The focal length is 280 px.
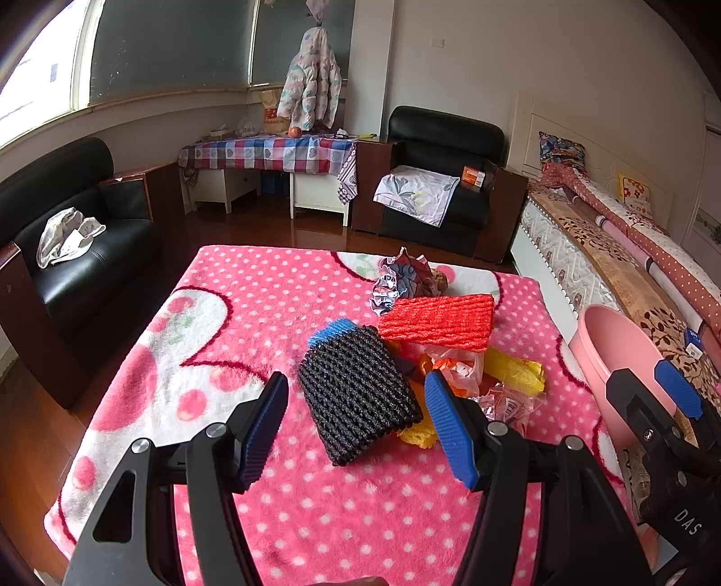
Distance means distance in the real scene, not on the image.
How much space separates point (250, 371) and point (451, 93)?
2.129 metres

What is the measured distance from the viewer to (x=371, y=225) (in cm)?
152.0

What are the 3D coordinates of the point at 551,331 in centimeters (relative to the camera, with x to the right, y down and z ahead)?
(24.9, 3.3, 29.4)

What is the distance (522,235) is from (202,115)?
89.46 inches

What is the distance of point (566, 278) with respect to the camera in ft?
2.508

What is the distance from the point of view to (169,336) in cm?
24.2

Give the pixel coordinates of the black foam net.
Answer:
(358, 395)

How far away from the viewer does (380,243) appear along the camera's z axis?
150.6 centimetres

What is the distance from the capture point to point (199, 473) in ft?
0.173

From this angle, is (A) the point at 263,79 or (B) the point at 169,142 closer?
(B) the point at 169,142

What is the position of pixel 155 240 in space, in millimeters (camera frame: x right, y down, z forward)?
(-772, -249, 828)

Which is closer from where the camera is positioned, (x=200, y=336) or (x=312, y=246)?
(x=200, y=336)

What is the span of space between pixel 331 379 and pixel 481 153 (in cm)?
187.4

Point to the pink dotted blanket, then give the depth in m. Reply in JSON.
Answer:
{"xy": [253, 316], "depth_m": 0.283}

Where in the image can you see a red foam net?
(437, 322)

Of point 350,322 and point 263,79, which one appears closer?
point 350,322

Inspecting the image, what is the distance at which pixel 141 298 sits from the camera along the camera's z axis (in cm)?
82.0

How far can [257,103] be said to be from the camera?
1826mm

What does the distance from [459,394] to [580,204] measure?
1.446 meters

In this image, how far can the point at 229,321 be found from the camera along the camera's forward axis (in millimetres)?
274
